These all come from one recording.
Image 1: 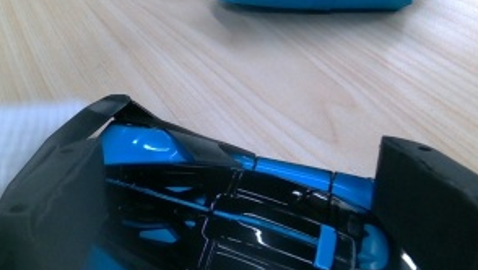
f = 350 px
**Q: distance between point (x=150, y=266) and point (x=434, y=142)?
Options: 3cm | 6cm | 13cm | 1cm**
13cm

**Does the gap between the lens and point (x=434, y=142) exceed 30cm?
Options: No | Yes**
No

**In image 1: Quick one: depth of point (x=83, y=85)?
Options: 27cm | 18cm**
18cm

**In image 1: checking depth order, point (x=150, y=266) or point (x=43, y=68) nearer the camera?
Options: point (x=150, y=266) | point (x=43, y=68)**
point (x=150, y=266)

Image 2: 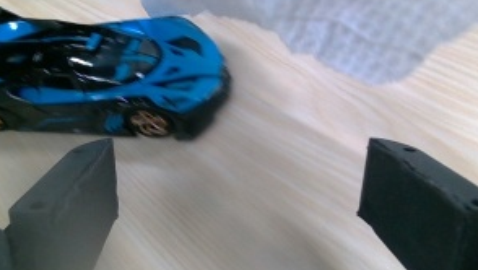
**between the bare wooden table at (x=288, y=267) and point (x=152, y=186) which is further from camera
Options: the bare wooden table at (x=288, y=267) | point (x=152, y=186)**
point (x=152, y=186)

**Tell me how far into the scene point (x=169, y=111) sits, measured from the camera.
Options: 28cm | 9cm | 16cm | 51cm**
16cm

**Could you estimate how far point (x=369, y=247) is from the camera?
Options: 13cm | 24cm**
13cm

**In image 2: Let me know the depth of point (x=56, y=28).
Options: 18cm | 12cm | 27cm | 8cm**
18cm

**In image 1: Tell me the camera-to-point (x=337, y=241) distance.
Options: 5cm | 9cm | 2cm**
9cm

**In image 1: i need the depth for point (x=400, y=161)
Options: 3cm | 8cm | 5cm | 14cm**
8cm

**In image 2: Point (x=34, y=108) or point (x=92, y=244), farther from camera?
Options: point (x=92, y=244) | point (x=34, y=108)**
point (x=34, y=108)

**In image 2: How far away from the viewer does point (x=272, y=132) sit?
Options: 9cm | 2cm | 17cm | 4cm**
17cm

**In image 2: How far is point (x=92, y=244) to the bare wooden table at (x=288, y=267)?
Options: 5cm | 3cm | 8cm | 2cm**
8cm

